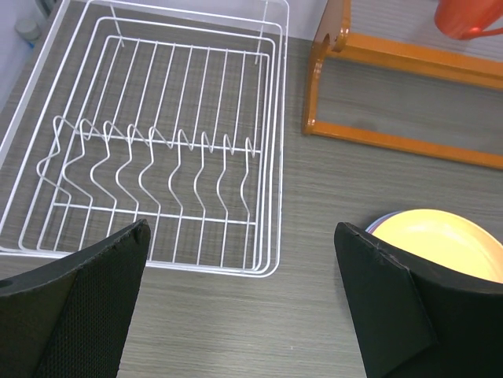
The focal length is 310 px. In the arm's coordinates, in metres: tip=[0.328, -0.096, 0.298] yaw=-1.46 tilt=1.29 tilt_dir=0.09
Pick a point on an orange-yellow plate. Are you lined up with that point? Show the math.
Orange-yellow plate: pixel (444, 238)
Going straight down, the gripper lands at: (225, 290)
Offset right in the picture ≈ 0.310 m
Offset up in the picture ≈ 0.071 m
Picture right, in the arm's axes = (cos(yaw), sin(yaw)) = (cos(-1.46), sin(-1.46)) = (0.111, -0.994)
Picture up, in the arm's axes = (-sin(yaw), cos(yaw)) = (0.994, 0.111)
Move = offset right * picture right + offset up * picture up = 0.310 * (0.111, -0.994) + 0.071 * (0.994, 0.111) = (0.105, -0.300) m
Goal = tip + move = (0.328, -0.096) + (0.105, -0.300) = (0.433, -0.396) m
Distance to move = sqrt(0.105^2 + (-0.300)^2) = 0.318 m
Lined up (within 0.02 m)? 0.318 >= 0.02, so no
